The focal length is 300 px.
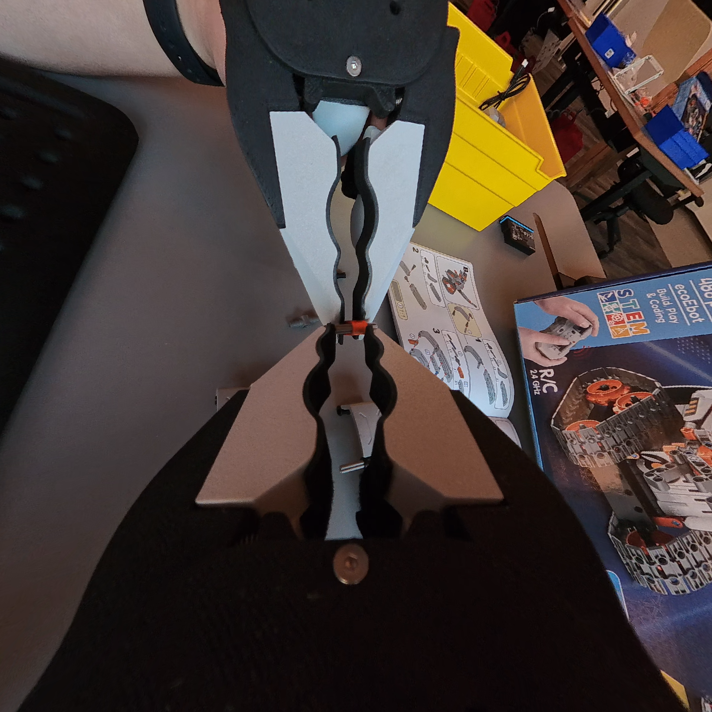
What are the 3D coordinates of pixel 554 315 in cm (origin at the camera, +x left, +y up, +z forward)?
(-18.5, 3.8, 27.9)

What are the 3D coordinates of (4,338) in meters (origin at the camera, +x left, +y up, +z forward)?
(0.155, 0.008, 0.132)

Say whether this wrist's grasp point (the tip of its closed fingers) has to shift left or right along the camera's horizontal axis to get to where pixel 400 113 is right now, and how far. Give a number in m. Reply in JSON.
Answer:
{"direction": "right", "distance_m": 0.020}

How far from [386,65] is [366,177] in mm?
37

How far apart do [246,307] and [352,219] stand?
0.09 meters

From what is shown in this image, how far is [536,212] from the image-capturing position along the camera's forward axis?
1.645ft

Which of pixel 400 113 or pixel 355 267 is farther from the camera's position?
pixel 355 267

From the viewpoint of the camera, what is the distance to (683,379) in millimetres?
215

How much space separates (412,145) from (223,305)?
14.5cm

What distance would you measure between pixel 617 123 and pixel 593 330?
2222mm

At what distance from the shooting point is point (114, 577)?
0.05m

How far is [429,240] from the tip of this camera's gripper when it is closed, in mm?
232

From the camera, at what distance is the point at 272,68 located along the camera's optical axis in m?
0.11

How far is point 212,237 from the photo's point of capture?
214 millimetres

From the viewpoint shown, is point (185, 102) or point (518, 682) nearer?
point (518, 682)

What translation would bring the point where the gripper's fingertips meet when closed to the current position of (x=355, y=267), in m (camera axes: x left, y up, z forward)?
(-0.001, 0.067, 0.116)

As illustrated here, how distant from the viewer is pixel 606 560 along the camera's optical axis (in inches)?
7.61

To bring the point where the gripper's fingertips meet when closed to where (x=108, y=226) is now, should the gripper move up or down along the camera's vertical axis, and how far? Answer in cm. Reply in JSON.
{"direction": "up", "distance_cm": 6.7}

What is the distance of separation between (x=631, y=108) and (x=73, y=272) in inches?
98.46

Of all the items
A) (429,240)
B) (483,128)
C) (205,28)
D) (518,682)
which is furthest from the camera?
(429,240)

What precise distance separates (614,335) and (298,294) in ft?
0.86

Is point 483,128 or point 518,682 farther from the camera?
point 483,128

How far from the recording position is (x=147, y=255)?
189 millimetres

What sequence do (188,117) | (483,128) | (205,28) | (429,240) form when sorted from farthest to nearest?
(429,240) > (483,128) > (188,117) > (205,28)

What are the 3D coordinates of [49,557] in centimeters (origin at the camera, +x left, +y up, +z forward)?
(12.9, -8.4, 12.5)

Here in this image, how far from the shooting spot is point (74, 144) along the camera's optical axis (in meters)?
0.17

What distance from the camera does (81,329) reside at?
6.28 inches
